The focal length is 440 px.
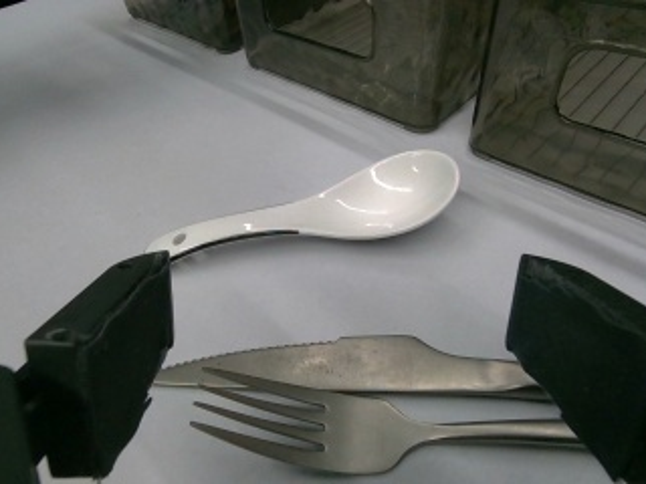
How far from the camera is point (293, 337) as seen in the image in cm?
15.5

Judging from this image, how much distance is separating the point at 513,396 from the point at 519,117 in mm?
115

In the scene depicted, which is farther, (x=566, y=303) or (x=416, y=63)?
(x=416, y=63)

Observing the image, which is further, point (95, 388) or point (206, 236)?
point (206, 236)

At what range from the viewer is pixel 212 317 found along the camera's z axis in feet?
0.535

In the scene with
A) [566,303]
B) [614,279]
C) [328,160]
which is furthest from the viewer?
[328,160]

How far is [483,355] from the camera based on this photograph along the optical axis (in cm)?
14.6

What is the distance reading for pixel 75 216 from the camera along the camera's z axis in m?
0.210

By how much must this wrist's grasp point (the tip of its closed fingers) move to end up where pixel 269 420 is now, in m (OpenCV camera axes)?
(-0.019, 0.049, 0.022)

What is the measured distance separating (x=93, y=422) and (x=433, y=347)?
11.1 cm

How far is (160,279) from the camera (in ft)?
0.270

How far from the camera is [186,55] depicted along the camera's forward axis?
326 mm

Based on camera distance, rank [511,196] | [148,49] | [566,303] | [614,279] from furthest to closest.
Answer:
[148,49] > [511,196] > [614,279] > [566,303]

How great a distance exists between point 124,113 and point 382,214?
19.2 centimetres

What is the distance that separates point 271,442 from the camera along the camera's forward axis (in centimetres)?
13.0

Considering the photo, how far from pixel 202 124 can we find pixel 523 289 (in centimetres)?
21.3

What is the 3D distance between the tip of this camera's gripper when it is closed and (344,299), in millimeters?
54

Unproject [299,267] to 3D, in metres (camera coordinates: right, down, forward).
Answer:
(-0.010, 0.010, 0.176)

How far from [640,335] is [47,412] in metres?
0.086

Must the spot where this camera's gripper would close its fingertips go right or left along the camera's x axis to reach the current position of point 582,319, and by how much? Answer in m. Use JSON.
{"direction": "right", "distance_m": 0.042}

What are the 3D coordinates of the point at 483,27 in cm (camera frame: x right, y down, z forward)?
(7.7, -10.4, 21.6)

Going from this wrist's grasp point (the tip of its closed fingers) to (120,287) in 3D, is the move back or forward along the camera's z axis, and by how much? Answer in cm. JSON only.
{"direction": "back", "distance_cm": 3.9}

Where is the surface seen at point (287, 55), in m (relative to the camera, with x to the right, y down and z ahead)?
(-0.022, -0.114, 0.266)

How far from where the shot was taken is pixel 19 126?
27.8 centimetres

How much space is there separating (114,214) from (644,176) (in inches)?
8.85

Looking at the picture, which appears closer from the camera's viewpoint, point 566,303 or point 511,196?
point 566,303

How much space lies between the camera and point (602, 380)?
73 mm
